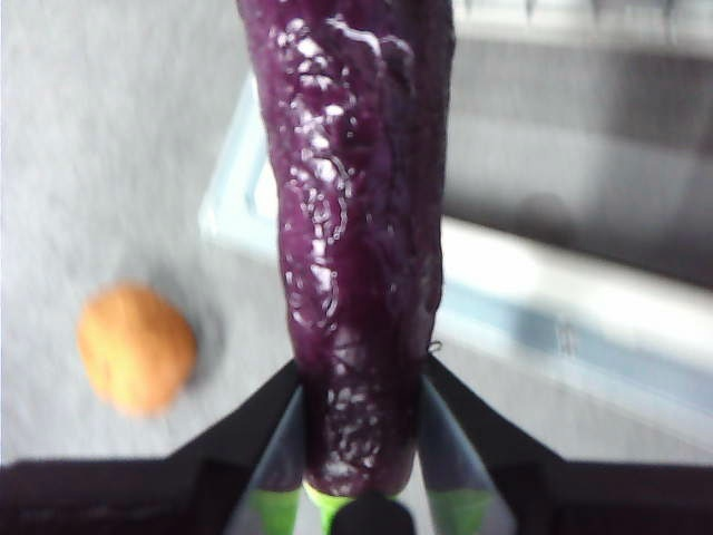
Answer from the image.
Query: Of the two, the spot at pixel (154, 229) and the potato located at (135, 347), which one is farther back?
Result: The spot at pixel (154, 229), I'd say.
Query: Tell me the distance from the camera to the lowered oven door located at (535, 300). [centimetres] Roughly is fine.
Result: Approximately 20 cm.
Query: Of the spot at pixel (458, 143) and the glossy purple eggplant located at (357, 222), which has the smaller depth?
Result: It's the glossy purple eggplant located at (357, 222).
